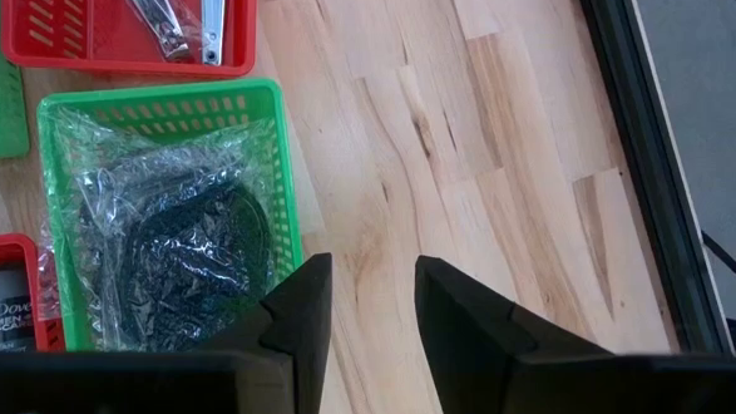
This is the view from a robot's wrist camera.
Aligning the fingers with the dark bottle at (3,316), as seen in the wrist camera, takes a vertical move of 3 inches down.
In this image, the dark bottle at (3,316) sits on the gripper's left.
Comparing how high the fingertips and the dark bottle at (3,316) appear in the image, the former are higher.
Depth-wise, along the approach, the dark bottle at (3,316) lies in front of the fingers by 3 inches.
